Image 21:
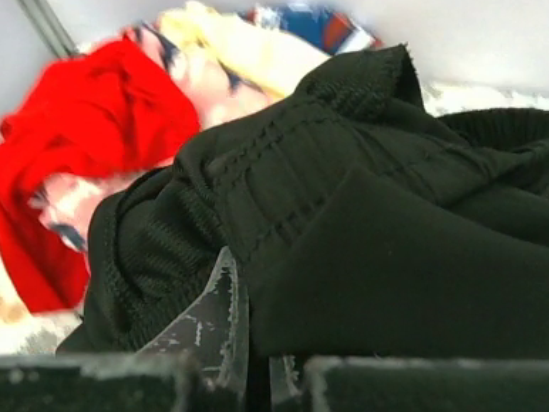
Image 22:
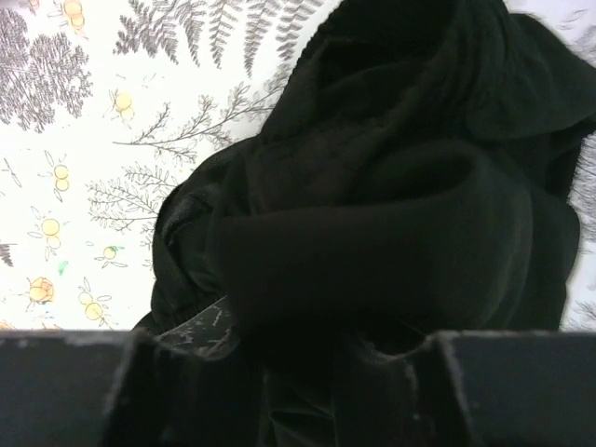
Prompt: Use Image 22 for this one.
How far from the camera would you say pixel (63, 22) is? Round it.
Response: 21 cm.

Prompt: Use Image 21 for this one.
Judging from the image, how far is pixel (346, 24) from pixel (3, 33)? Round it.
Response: 54 cm.

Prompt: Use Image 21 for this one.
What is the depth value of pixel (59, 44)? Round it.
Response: 95 cm.

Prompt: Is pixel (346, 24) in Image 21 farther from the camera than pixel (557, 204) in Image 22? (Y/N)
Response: Y.

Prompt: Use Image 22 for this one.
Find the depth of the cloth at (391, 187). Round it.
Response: 12 cm.

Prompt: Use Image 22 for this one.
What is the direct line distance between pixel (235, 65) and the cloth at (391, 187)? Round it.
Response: 13 cm.

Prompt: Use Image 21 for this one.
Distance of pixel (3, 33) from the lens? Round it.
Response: 86 cm.

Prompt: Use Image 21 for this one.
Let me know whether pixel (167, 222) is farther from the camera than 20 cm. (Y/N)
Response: N.

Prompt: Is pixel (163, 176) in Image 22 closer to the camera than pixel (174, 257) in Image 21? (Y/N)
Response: N.

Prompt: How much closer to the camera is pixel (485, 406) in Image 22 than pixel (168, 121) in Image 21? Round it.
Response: 50 cm.

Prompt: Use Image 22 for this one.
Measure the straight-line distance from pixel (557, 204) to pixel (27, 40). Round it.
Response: 32 cm.

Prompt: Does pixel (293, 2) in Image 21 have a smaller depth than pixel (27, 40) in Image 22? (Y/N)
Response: N.

